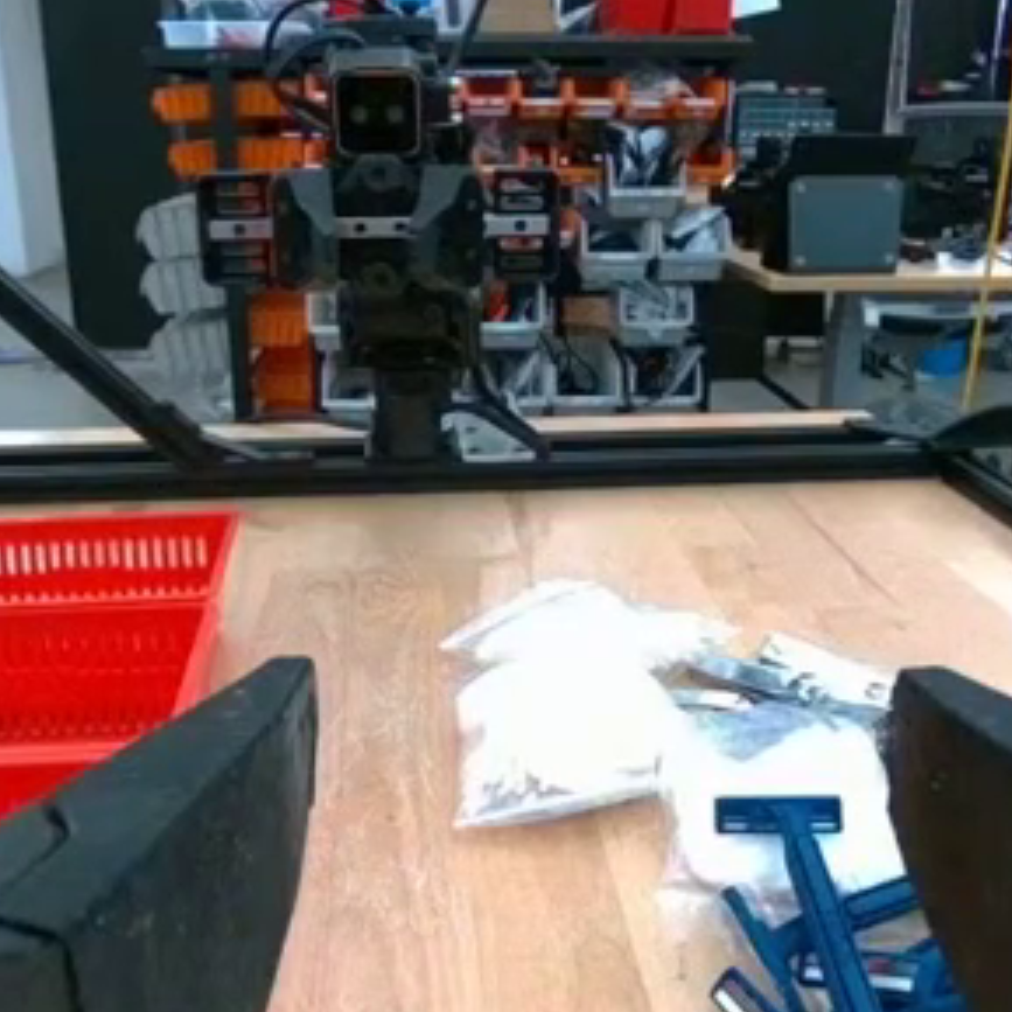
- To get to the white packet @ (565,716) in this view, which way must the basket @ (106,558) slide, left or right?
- right
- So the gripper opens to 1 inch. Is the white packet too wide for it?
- yes
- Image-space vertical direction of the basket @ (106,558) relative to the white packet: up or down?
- up
